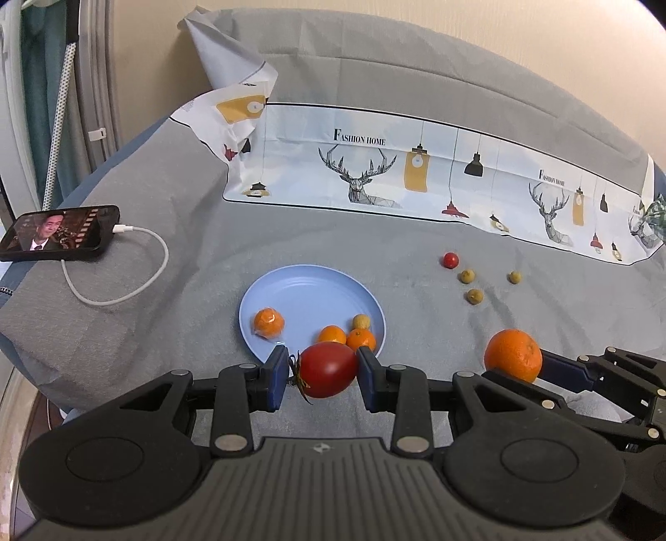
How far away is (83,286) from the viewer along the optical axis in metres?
0.224

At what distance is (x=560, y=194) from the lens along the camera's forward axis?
0.737 m

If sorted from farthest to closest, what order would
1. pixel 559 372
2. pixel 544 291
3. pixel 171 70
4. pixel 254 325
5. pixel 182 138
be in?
1. pixel 171 70
2. pixel 544 291
3. pixel 182 138
4. pixel 254 325
5. pixel 559 372

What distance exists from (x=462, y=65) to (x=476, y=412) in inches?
32.15

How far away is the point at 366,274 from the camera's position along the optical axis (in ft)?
1.711

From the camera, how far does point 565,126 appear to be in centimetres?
64.0

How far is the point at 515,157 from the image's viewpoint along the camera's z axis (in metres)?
0.696

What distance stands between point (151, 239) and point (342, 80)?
1.829 feet

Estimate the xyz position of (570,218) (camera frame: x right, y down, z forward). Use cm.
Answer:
(80.0, -19.5, 75.8)

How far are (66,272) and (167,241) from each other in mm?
146

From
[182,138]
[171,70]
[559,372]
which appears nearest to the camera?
[559,372]

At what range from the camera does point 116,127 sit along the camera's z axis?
77.1 cm

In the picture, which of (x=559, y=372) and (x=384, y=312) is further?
(x=384, y=312)

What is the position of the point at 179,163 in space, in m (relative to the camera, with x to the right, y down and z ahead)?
(-0.227, -0.179, 0.422)

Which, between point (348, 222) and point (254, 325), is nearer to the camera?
point (254, 325)

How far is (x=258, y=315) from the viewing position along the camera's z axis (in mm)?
383

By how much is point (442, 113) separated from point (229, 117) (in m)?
0.503

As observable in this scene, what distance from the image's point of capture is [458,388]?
0.284 feet

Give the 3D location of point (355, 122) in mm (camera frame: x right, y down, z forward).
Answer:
(73, -369, 666)

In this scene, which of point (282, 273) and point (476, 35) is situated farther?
point (476, 35)

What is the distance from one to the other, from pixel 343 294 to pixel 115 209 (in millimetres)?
335

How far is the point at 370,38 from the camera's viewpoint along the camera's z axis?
55.3cm

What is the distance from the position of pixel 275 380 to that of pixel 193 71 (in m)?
0.946
